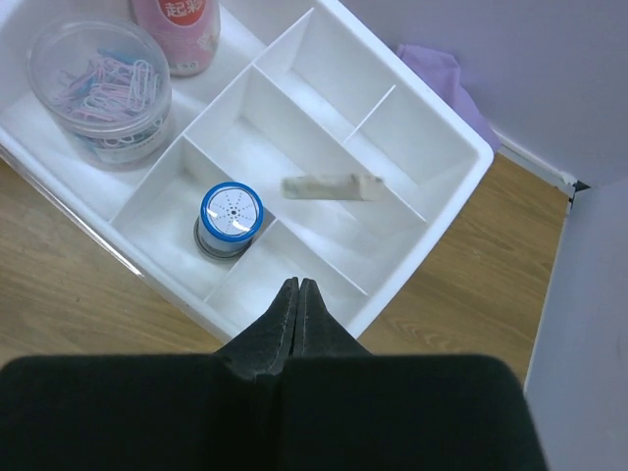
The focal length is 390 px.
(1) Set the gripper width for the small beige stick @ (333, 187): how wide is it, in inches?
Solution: 0.6 in
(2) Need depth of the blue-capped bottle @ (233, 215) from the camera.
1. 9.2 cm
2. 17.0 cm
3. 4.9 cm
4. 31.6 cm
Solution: 2
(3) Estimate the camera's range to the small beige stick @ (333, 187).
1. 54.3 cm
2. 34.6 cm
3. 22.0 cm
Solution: 3
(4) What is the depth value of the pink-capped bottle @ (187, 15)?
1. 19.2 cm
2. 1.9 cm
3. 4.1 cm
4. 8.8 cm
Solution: 1
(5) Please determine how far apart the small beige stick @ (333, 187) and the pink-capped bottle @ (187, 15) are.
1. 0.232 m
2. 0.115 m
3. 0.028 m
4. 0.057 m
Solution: 2
